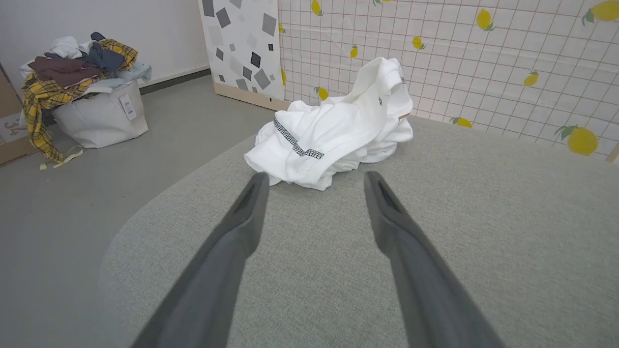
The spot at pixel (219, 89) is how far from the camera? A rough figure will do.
155 cm
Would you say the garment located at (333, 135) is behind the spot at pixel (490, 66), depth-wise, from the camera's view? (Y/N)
N
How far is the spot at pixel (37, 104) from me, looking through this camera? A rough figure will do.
88 cm
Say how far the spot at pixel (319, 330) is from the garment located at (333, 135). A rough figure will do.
19 cm
